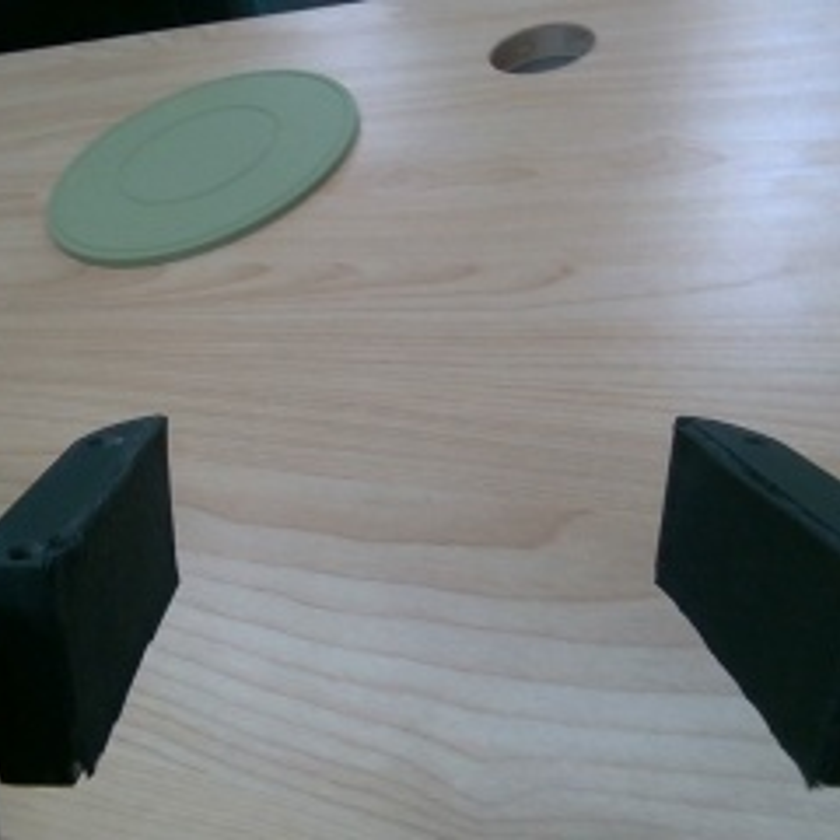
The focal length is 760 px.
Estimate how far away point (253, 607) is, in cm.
20.4
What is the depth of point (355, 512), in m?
0.215
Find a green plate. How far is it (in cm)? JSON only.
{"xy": [225, 152], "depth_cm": 36.5}
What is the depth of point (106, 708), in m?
0.076
